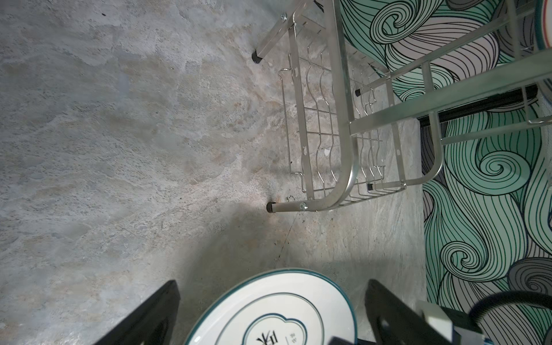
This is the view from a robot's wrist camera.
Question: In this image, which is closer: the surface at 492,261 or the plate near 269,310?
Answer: The plate near 269,310 is closest.

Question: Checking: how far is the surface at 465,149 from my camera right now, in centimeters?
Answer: Its depth is about 70.9 cm.

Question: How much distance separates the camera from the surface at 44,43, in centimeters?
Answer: About 17.4 cm.

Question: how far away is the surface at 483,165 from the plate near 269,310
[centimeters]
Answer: About 87.5 cm apart.

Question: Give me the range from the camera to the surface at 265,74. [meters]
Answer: Looks like 0.324 m.

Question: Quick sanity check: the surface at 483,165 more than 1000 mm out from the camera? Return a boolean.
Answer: False

